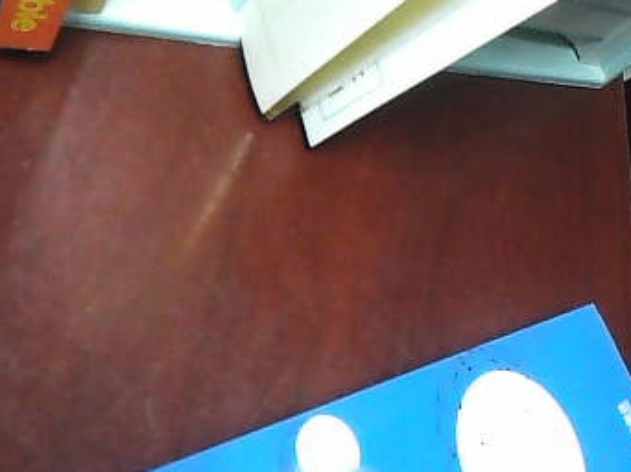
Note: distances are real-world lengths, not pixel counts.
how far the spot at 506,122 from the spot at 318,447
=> 20.3 centimetres
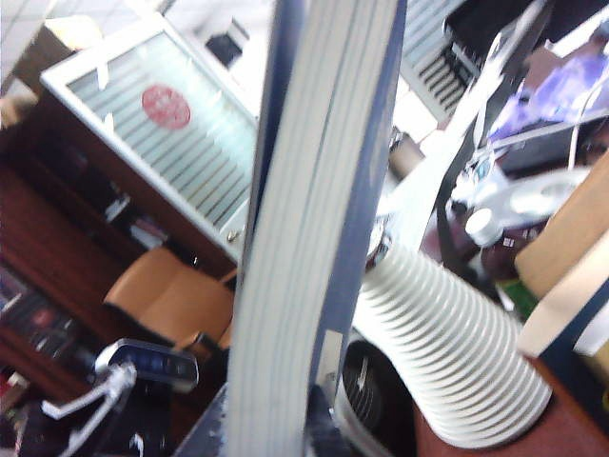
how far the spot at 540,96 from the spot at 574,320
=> 77.2 centimetres
